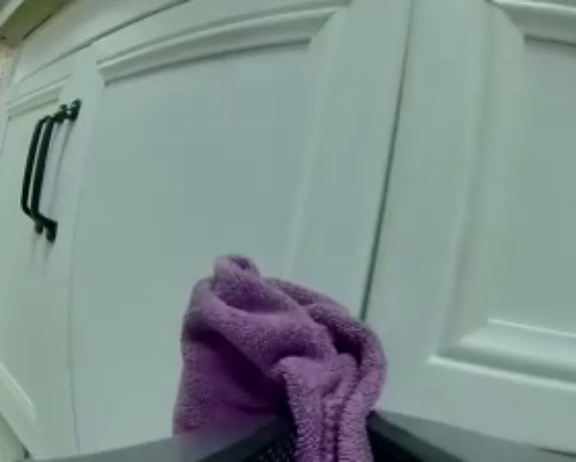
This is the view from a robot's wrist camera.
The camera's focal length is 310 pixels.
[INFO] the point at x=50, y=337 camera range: 24.5 cm.
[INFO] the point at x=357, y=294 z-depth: 11.9 cm.
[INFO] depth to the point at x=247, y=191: 15.2 cm.
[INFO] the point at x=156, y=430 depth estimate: 17.5 cm.
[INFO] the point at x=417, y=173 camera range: 11.1 cm.
